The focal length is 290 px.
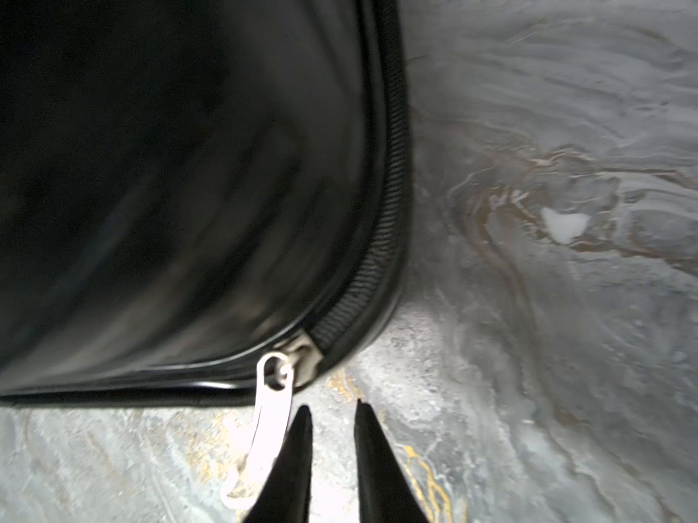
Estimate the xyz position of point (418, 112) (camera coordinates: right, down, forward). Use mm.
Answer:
(47, -96, 203)

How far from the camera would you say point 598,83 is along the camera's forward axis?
17.4cm

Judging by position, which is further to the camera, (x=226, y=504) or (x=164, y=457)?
(x=164, y=457)

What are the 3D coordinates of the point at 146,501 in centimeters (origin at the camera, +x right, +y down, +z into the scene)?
(-14.3, 15.7, 20.2)

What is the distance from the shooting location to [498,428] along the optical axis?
0.15 meters

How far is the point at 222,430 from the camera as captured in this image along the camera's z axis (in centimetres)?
19.6

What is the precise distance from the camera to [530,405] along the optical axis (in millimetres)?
150

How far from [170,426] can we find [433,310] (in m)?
0.20

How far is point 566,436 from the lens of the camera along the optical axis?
14.4cm

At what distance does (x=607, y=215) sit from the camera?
6.22 inches

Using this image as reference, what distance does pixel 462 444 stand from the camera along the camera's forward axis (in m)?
0.15

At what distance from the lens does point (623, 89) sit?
0.17 metres

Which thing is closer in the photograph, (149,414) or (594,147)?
(594,147)

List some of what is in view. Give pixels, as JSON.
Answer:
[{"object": "zip track", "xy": [388, 217]}]

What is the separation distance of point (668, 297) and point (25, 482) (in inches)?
18.18

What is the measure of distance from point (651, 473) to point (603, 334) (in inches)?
2.18

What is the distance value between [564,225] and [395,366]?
118mm
